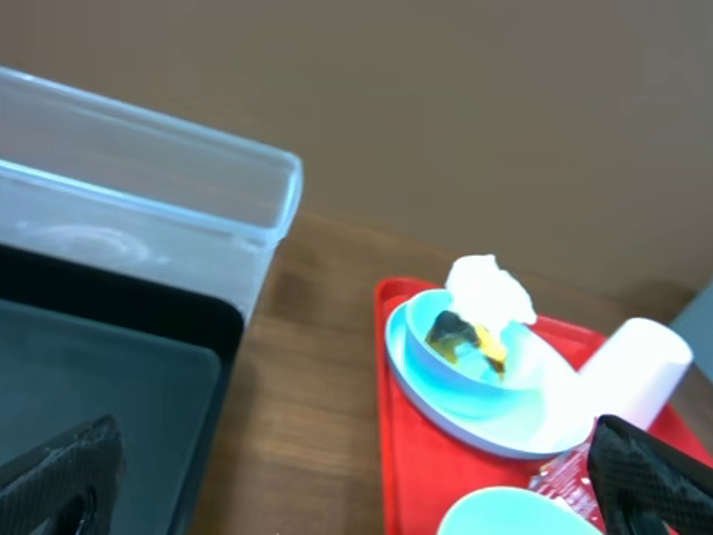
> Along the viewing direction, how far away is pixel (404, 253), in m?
Around 0.596 metres.
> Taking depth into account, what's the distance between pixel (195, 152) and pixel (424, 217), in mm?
My estimate is 294 millimetres.
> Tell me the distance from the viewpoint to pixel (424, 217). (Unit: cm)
That's 62.4 centimetres.
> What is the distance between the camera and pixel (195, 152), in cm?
The camera is 46.3 centimetres from pixel (195, 152).
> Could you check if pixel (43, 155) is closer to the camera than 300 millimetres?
no
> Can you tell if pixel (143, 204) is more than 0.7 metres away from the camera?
no
